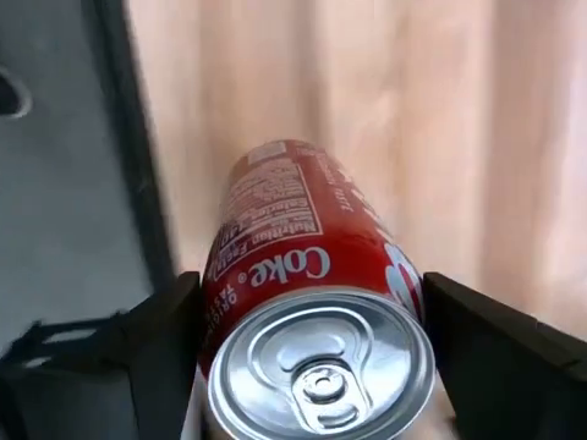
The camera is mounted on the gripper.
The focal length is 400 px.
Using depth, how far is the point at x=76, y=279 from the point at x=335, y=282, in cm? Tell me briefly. Between the point at x=76, y=279 and the point at x=335, y=282, the distance is 114.1 centimeters.
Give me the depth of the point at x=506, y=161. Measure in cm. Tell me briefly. From where the picture was taken, the point at x=506, y=161 is about 23.2 centimeters away.
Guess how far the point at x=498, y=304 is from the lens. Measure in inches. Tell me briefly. Looking through the camera, the point at x=498, y=304 is about 3.4 inches away.
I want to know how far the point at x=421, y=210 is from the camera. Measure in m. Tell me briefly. The camera is separated from the point at x=421, y=210 by 0.237 meters.
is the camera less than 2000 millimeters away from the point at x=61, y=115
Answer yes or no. Yes.
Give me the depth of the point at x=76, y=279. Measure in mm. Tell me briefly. The range from the camera to the point at x=76, y=279 is 1045 millimeters.
